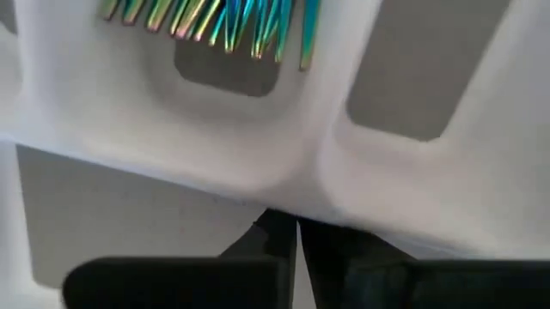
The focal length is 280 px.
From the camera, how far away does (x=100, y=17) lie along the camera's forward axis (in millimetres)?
85

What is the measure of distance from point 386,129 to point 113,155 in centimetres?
9.1

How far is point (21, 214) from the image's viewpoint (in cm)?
12.0

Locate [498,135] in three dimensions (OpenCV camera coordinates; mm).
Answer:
(74, -6, 90)

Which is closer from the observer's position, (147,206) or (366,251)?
(366,251)

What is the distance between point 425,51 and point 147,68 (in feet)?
0.29

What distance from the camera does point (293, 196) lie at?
92 mm

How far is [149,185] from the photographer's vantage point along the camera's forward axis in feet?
0.36

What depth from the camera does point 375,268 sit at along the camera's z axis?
4.7cm

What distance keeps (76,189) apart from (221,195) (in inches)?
2.39

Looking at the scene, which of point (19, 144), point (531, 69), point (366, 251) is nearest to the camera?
point (366, 251)

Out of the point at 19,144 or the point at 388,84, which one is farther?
the point at 19,144

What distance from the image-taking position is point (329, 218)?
0.08 m

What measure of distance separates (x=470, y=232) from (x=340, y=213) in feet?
0.16

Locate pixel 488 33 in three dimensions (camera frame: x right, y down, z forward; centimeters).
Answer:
(6.3, -3.5, 8.1)

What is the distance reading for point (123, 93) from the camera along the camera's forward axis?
0.09 m

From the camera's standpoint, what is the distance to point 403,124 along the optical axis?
92 mm

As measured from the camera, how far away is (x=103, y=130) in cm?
9.2

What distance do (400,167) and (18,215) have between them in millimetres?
158

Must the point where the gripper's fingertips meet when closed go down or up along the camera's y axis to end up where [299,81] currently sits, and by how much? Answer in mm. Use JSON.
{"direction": "up", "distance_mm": 41}

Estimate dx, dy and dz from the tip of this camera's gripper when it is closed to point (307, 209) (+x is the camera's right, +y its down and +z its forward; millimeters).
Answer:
(0, -1, -23)

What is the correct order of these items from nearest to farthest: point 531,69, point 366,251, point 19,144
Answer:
point 366,251, point 531,69, point 19,144

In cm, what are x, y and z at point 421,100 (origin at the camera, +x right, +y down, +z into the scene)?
(4.7, -1.7, 8.9)

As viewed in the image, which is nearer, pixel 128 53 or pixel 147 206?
pixel 128 53

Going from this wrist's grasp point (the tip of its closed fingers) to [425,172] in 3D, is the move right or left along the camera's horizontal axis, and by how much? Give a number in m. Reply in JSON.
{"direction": "right", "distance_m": 0.042}

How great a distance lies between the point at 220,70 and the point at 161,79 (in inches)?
0.83

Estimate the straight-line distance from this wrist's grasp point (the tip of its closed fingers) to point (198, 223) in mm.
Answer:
42
